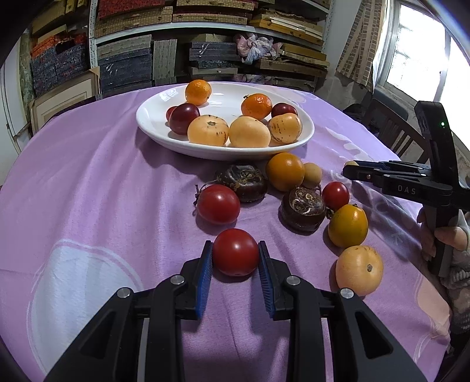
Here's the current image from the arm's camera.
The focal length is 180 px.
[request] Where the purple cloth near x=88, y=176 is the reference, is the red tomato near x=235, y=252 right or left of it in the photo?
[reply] right
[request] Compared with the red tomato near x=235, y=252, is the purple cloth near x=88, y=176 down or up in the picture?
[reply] up
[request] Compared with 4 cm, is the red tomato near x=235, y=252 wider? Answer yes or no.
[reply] no
